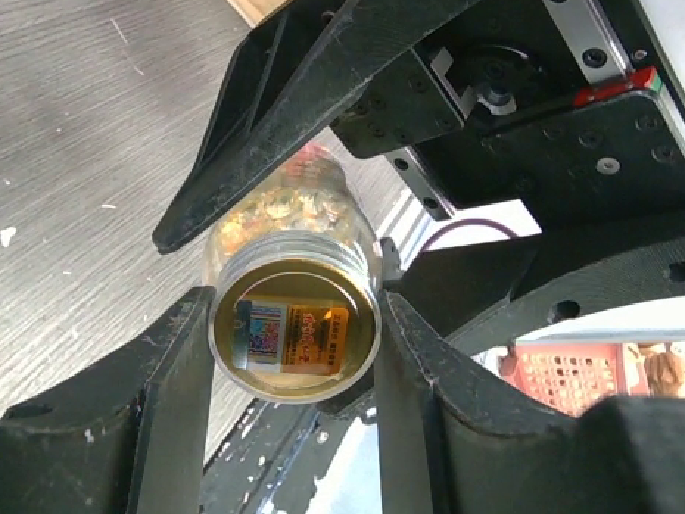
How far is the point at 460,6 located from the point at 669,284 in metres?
0.104

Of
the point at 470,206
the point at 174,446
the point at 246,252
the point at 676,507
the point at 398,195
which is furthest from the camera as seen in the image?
the point at 398,195

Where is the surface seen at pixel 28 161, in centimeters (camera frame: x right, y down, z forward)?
(-16.4, -5.0, 28.7)

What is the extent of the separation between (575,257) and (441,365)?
0.102 meters

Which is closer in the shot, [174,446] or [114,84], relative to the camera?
[174,446]

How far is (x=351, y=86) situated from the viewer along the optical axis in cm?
14.1

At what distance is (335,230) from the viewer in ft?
0.467

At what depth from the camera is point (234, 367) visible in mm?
131

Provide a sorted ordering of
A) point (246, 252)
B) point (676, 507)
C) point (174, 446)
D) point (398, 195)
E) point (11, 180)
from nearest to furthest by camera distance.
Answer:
point (676, 507), point (174, 446), point (246, 252), point (11, 180), point (398, 195)

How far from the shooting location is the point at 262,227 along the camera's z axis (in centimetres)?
14.6

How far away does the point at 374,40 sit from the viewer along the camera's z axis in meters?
0.135

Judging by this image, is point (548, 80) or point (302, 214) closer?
point (302, 214)

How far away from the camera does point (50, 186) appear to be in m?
0.297

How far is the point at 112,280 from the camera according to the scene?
32.6 centimetres

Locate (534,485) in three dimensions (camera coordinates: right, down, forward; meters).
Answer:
(0.017, 0.020, 0.054)

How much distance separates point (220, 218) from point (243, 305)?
3.7cm

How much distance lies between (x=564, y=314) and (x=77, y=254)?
0.248 meters

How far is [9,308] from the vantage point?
27.1cm

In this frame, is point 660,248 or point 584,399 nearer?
point 660,248

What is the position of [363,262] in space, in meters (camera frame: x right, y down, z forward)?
(0.005, 0.001, 0.142)

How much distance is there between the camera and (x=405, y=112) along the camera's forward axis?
185 millimetres

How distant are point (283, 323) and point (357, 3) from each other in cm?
7.4

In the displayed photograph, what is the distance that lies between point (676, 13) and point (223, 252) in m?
0.130
